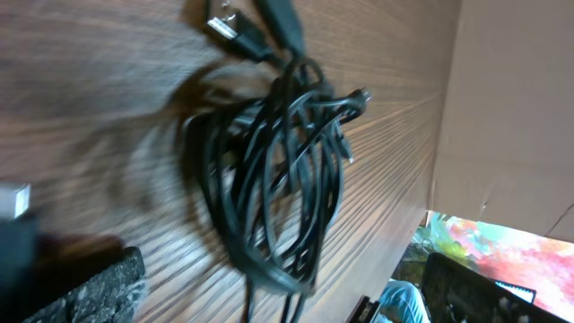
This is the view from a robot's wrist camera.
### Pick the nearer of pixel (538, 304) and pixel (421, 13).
Pixel (421, 13)

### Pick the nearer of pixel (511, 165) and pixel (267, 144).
Pixel (267, 144)

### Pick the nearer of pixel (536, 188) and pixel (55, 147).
Pixel (55, 147)

